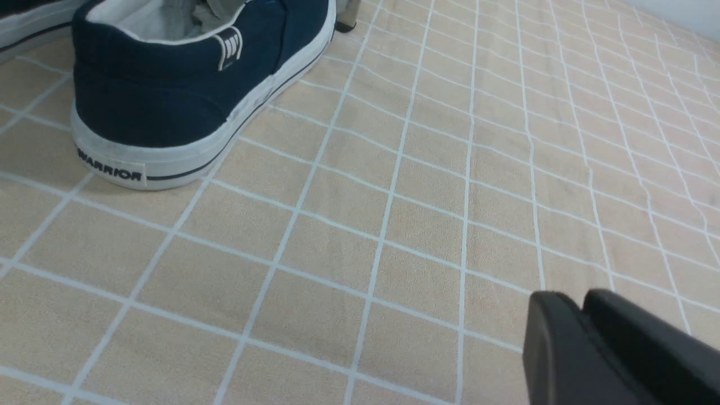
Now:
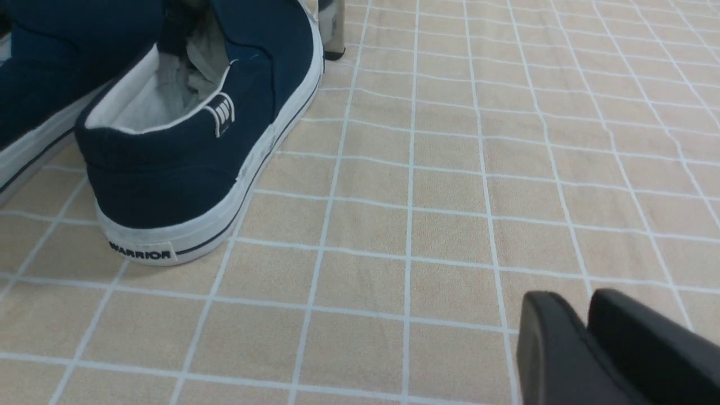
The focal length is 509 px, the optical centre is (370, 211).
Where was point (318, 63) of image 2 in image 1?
[328, 30]
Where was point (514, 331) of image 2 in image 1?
[469, 332]
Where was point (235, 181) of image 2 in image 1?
[225, 120]
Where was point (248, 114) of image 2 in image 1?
[253, 58]
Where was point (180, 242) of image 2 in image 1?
[155, 167]
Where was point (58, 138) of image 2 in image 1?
[42, 31]
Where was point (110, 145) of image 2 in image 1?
[109, 45]
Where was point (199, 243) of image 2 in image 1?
[173, 174]
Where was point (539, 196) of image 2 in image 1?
[515, 212]
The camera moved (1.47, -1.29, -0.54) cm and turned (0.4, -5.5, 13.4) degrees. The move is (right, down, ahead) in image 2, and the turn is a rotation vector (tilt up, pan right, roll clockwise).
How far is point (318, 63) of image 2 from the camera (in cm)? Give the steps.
In image 1: (328, 30)
Lens distortion: small
With the camera's turn undone = (328, 30) rotated by (-0.4, 5.5, -13.4) degrees = (337, 44)
Parallax in x = 337 − 318 = 19 px
Pixels from centre = 337 − 370 = -33 px
Depth = (focal length × move right − pixels from centre × move ahead) ÷ parallax = (509 × 1.47 − (-33) × (-0.54)) ÷ 19 = (748.23 − 17.82) ÷ 19 = 730.41 ÷ 19 = 38.4 cm
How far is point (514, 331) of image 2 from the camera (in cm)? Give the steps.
In image 1: (469, 332)
Lens distortion: small
With the camera's turn undone = (469, 332) rotated by (-0.4, 5.5, -13.4) degrees = (547, 306)
Parallax in x = 547 − 514 = 33 px
Pixels from centre = 547 − 370 = 177 px
Depth = (focal length × move right − pixels from centre × move ahead) ÷ parallax = (509 × 1.47 − 177 × (-0.54)) ÷ 33 = (748.23 − (-95.58)) ÷ 33 = 843.81 ÷ 33 = 25.6 cm
